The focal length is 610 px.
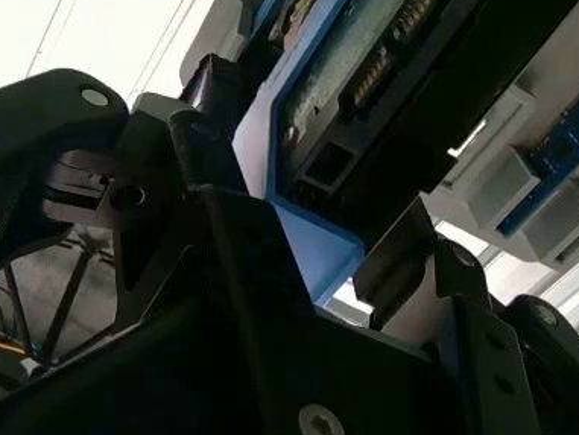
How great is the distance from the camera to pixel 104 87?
0.104m

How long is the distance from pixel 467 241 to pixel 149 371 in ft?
0.893

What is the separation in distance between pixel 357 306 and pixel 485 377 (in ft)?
0.845

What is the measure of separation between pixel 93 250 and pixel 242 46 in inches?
47.30

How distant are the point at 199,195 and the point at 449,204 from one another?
221mm

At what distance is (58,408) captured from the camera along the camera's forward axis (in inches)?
2.41

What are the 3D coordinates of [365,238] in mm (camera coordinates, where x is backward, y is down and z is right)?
(-112, 4, 14)

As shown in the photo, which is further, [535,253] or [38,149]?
[535,253]

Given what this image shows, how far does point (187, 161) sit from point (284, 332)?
0.038 metres

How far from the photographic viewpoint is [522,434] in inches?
3.22

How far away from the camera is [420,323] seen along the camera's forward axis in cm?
10.8

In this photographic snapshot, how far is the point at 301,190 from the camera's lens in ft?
0.355

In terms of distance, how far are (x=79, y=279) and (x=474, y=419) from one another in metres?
1.322

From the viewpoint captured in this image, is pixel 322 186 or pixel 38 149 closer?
pixel 38 149

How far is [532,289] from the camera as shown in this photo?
341mm

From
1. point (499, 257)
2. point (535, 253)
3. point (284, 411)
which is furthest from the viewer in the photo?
point (499, 257)

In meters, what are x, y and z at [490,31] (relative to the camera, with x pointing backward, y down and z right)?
(-0.091, -0.028, 0.030)

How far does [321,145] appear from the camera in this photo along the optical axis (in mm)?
103

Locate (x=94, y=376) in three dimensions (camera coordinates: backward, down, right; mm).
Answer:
(-66, 17, -21)

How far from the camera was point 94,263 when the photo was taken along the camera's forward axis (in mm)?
1410

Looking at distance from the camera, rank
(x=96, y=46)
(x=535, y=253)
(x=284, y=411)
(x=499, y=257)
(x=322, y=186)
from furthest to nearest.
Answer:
(x=499, y=257)
(x=535, y=253)
(x=96, y=46)
(x=322, y=186)
(x=284, y=411)

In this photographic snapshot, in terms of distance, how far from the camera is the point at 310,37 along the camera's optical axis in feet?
0.425

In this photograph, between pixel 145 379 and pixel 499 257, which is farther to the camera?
pixel 499 257
